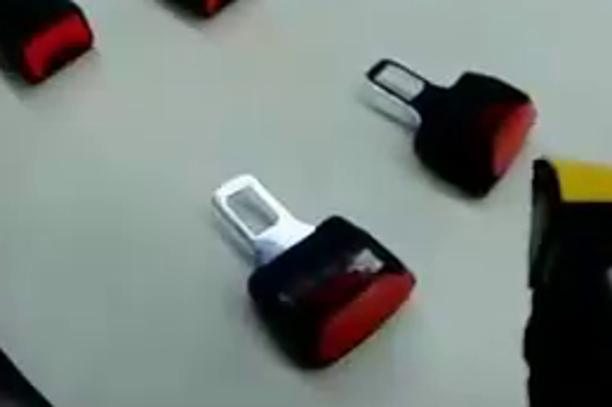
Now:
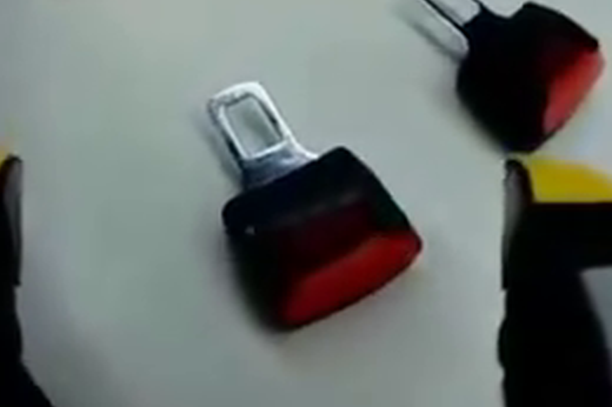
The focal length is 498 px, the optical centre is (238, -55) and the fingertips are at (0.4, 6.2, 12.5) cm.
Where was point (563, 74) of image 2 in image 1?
[503, 126]
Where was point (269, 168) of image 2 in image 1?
[276, 243]
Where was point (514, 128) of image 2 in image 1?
[469, 177]
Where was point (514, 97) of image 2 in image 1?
[464, 152]
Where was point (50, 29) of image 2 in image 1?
[46, 146]
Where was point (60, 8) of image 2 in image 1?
[50, 125]
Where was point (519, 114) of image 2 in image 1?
[471, 165]
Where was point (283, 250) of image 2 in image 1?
[307, 303]
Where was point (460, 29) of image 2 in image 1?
[409, 104]
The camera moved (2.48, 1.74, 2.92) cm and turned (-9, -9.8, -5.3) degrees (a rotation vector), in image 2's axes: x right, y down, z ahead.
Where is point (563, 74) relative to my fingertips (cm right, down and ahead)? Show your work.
Match in image 1: (503, 126)
Lens distortion: too large to triangulate
Depth by eye ≈ 14.6 cm
Right of the camera ≈ 11.6 cm
Down from the camera ≈ 4.6 cm
Offset = (right, down, depth) - fingertips = (11.6, 4.6, 14.6) - (0.4, 6.2, 12.5) = (11.2, -1.6, 2.1) cm
Is that point where the fingertips would close? no
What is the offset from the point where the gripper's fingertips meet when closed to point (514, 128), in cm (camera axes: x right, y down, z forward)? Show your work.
Match in image 1: (469, 177)
Lens distortion: too large to triangulate
Depth by eye ≈ 15.1 cm
Right of the camera ≈ 9.9 cm
Down from the camera ≈ 6.6 cm
Offset = (right, down, depth) - fingertips = (9.9, 6.6, 15.1) - (0.4, 6.2, 12.5) = (9.5, 0.4, 2.6) cm
Is that point where the fingertips would close? no
